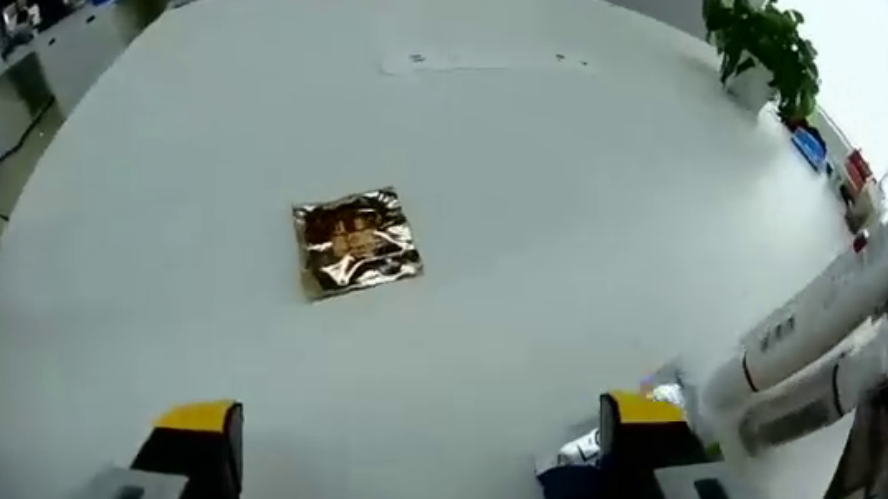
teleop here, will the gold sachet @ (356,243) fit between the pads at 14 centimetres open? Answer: Yes.
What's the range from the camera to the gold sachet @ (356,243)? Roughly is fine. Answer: About 19 centimetres from the camera.
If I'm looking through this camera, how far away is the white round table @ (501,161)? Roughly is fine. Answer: Its depth is about 24 centimetres.
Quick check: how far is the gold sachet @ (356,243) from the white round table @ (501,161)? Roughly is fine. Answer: Close to 12 centimetres.
